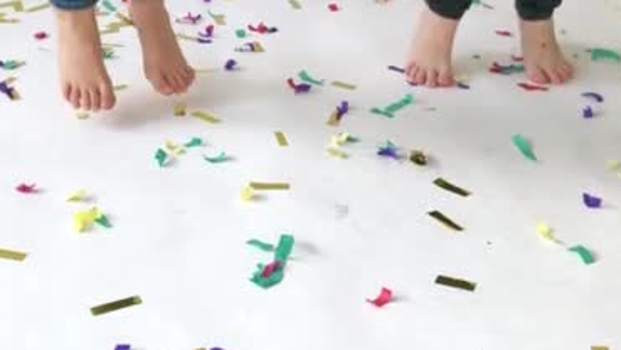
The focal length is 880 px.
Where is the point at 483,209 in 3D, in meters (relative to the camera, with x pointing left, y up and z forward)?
(-0.19, -0.04, 0.96)

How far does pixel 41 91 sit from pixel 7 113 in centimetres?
7

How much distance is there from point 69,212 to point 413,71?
1.83ft

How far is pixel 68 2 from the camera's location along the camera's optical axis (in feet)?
3.55

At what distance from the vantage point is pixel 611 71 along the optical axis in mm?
1332

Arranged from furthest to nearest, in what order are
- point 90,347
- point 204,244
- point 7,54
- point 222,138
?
point 7,54 > point 222,138 > point 204,244 > point 90,347

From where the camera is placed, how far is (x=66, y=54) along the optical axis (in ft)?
3.61

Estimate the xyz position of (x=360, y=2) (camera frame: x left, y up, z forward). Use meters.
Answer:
(-0.09, 0.31, 1.57)

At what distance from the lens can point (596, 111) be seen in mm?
1200

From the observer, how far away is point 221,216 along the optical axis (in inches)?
36.3

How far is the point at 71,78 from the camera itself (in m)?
1.09

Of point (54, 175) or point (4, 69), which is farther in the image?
point (4, 69)

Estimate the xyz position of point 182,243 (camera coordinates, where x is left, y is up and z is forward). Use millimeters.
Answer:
(127, -68, 877)

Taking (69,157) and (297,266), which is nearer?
(297,266)

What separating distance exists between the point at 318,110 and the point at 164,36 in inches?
9.1

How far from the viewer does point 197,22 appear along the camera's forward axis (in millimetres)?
1438

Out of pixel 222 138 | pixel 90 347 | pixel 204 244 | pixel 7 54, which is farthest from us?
pixel 7 54

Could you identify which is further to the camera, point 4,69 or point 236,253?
point 4,69

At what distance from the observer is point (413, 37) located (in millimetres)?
1302

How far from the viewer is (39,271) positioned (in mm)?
825

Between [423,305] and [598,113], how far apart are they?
20.4 inches

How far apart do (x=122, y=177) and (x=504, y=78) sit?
59cm

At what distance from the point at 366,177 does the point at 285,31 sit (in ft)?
1.56
